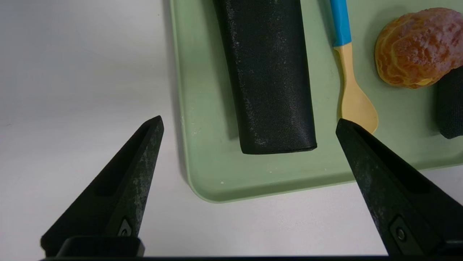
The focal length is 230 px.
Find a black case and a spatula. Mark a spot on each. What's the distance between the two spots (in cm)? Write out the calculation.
Black case: at (261, 24), depth: about 18.5 cm
Spatula: at (359, 112), depth: about 25.7 cm
Gap in the image plane: about 13.5 cm
Depth gap = 25.7 - 18.5 = 7.2 cm
Total distance = sqrt(gap in the image plane^2 + depth gap^2) = sqrt(13.5^2 + 7.2^2) = 15.3 cm
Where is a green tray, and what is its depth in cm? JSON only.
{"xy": [232, 176], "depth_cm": 24.7}
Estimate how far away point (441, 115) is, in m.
0.270
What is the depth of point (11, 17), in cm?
18.1
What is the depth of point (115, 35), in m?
0.198
